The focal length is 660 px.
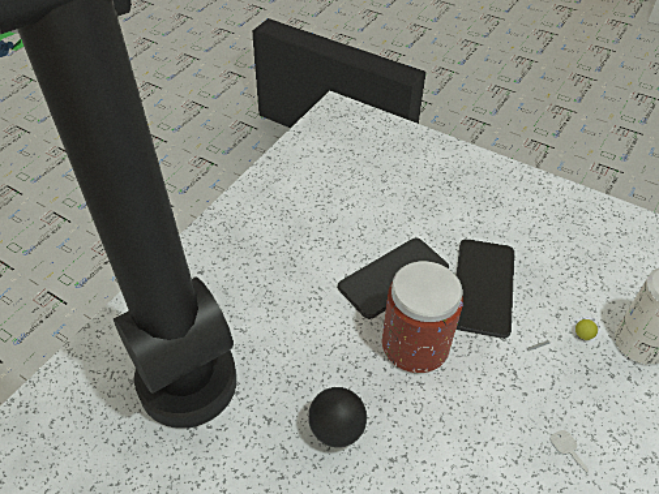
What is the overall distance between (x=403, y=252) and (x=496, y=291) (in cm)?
13.9

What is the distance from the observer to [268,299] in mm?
913

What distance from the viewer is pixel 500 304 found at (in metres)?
0.904

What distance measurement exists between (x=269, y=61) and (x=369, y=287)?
53.25 inches

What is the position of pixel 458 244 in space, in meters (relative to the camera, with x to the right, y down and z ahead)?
(0.189, -0.004, 0.984)

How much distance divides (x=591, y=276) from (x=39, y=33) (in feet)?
2.564

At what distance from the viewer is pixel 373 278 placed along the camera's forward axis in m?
0.930

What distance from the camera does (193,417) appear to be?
766 millimetres

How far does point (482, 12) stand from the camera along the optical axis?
2.741 metres

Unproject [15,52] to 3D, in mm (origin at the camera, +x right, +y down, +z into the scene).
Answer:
(-1250, -772, 2537)

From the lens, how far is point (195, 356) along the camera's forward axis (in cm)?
71.0

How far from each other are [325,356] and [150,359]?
0.252 m

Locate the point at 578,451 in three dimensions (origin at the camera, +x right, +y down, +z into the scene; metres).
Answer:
(0.285, 0.235, 0.780)

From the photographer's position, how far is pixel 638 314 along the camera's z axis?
81.4 centimetres

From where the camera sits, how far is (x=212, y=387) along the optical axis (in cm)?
78.3

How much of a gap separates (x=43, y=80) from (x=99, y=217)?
136 mm

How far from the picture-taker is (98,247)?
1.883 m
